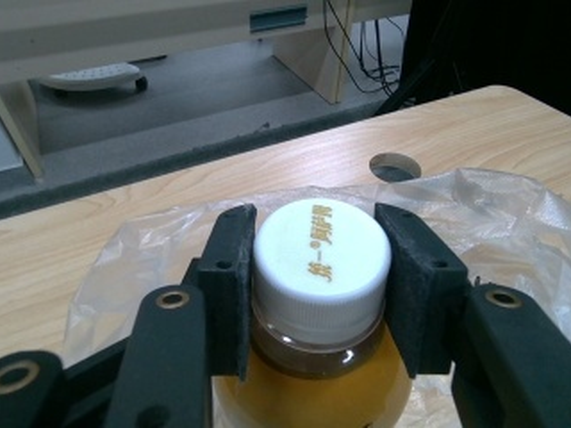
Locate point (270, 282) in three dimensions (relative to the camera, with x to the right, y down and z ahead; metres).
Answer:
(-0.003, 0.013, 0.073)

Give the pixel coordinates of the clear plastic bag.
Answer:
(520, 232)

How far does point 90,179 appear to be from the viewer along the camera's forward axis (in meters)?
1.272

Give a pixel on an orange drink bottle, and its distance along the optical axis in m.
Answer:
(316, 389), 0.077 m

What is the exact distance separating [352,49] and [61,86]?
4.008ft

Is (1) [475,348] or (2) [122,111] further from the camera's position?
(2) [122,111]

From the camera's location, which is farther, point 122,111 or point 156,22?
point 122,111

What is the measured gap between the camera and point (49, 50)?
107.2cm

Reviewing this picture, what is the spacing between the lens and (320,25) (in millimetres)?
1414

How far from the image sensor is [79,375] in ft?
0.202

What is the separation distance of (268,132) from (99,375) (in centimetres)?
146.2

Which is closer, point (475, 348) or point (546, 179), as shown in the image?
point (475, 348)

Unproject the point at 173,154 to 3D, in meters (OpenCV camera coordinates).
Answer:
(-0.402, -0.215, 1.382)

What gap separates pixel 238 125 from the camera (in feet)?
4.995

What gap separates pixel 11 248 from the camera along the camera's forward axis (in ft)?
0.959

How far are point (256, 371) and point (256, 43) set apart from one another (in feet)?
7.379

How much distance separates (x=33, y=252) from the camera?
29.0 cm

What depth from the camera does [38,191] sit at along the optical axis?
122.1 cm

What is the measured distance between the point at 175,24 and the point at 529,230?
1.231 m
